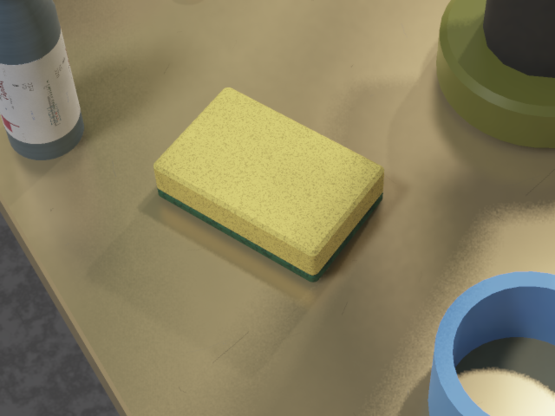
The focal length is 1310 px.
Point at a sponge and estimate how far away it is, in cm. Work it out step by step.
Location: (270, 183)
Opposite edges: (184, 132), (356, 230)
Span in pixels = sqrt((356 - 184)^2 + (230 - 132)^2) = 198 px
Actual span: about 10.8 cm
Distance = focal length * actual span / span in pixels = 1310 * 10.8 / 198 = 71.5 cm
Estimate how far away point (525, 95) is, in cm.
70.9
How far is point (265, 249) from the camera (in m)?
0.688
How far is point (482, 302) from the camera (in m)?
0.623
